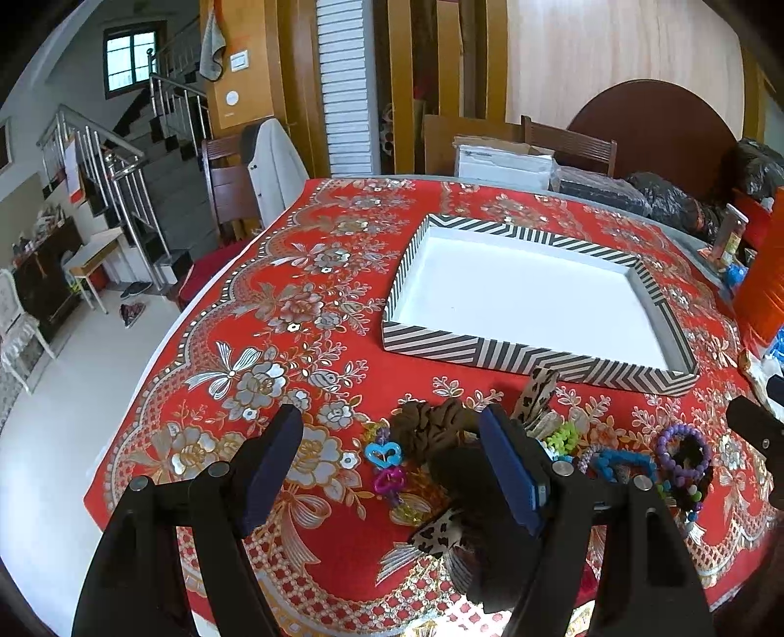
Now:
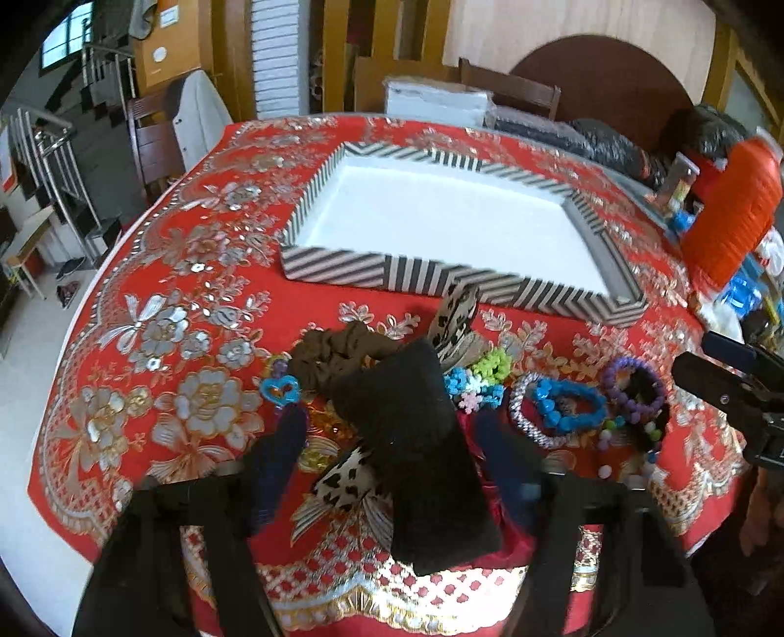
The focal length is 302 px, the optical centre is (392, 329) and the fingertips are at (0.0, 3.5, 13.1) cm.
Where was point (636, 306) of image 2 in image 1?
[689, 377]
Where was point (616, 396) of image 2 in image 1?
[666, 462]
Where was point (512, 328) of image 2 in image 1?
[580, 402]
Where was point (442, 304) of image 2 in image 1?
[526, 385]
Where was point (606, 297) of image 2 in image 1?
[664, 371]
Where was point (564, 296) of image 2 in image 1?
[627, 373]
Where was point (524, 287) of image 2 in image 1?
[594, 366]
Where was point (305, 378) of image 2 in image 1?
[406, 445]
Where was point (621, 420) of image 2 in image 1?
[667, 484]
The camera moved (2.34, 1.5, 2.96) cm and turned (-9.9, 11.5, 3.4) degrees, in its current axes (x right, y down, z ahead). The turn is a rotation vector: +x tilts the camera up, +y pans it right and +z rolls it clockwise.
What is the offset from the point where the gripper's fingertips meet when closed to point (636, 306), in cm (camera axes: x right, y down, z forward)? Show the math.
Match in image 1: (689, 377)
Lens distortion: too large to triangulate
Depth ≈ 20.7 cm
Right of the camera ≈ 22.1 cm
Down from the camera ≈ -2.1 cm
Offset = (right, down, depth) - fingertips = (22.1, -2.1, 20.7) - (0.0, 3.5, 13.1) = (22.1, -5.6, 7.6) cm
If I closed now, would that point be between the fingertips? no
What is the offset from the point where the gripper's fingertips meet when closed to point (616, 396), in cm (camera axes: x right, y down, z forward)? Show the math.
Match in image 1: (666, 462)
Lens distortion: too large to triangulate
Depth ≈ 18.5 cm
Right of the camera ≈ 17.6 cm
Down from the camera ≈ 5.2 cm
Offset = (right, down, depth) - fingertips = (17.6, 5.2, 18.5) - (0.0, 3.5, 13.1) = (17.6, 1.7, 5.4) cm
If I closed now, would that point be between the fingertips? no
